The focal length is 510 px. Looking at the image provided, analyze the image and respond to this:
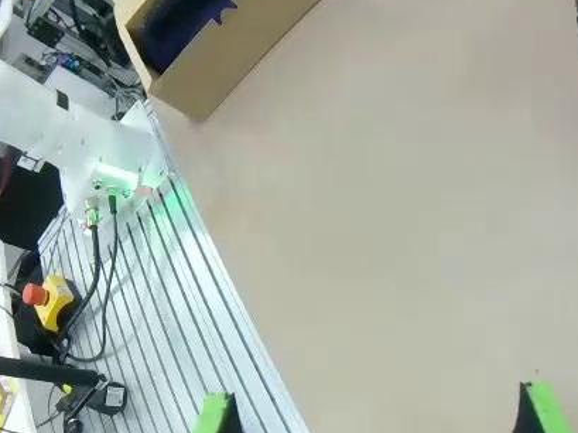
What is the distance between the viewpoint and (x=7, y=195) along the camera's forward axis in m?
2.119

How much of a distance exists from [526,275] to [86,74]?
256.2cm

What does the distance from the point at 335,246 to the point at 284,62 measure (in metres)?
0.237

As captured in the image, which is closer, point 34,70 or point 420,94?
point 420,94

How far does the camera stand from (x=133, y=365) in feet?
2.509

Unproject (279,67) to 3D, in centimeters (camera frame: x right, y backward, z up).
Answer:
(-1.4, -55.9, 16.8)

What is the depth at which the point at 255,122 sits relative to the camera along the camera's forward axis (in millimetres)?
549

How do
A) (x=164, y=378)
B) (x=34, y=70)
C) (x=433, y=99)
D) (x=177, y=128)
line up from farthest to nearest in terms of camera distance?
(x=34, y=70), (x=164, y=378), (x=177, y=128), (x=433, y=99)

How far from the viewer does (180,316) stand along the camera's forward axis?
2.407 ft

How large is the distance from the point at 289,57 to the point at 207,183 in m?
0.167

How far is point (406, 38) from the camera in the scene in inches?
18.45

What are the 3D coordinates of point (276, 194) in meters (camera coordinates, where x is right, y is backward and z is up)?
(-0.013, -0.496, 0.021)

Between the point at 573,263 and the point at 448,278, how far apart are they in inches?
3.73

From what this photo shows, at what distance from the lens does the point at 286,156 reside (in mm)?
506

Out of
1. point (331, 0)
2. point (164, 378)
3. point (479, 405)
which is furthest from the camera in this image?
point (164, 378)

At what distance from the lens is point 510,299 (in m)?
0.335

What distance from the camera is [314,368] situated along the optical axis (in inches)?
16.14

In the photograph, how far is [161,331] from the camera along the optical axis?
0.749m

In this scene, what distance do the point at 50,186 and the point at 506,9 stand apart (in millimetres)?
2292

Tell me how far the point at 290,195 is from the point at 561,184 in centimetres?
24.7

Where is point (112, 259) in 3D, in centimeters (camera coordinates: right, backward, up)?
(-30.2, -83.3, -6.8)

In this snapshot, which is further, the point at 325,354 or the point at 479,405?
the point at 325,354

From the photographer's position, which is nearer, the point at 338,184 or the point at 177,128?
the point at 338,184
